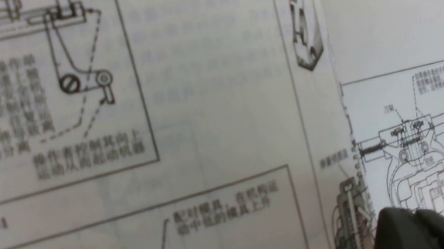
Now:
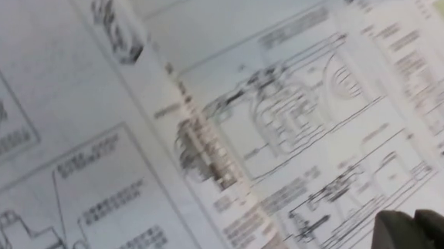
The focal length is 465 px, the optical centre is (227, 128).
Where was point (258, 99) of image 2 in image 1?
[398, 161]
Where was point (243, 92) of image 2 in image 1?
[384, 145]
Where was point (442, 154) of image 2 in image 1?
out of view
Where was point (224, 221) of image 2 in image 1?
out of view
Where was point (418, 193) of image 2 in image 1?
out of view
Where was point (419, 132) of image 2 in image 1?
out of view
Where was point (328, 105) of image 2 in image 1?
out of view
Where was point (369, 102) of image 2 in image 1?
out of view
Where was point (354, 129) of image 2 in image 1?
out of view
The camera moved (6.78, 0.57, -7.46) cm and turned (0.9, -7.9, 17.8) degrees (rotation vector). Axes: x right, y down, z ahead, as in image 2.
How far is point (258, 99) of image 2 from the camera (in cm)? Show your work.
In image 1: (398, 161)
Lens distortion: small
With the camera's turn undone = (398, 161) rotated by (-0.9, 7.9, -17.8) degrees = (478, 103)
Parallax in x = 478 − 258 = 220 px
Pixels from centre = 478 − 227 = 251 px
Depth = (focal length × move right − pixels from centre × move ahead) / parallax = (465 × 6.78 − 251 × (-7.46)) / 220 = (3152.7 − (-1872.46)) / 220 = 5025.16 / 220 = 22.8 cm
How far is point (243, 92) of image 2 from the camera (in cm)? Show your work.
In image 1: (384, 145)
Lens distortion: small
With the camera's turn undone = (384, 145) rotated by (-0.9, 7.9, -17.8) degrees = (457, 91)
Parallax in x = 457 − 243 = 214 px
Pixels from centre = 457 − 227 = 230 px
Depth = (focal length × move right − pixels from centre × move ahead) / parallax = (465 × 6.78 − 230 × (-7.46)) / 214 = (3152.7 − (-1715.8)) / 214 = 4868.5 / 214 = 22.8 cm
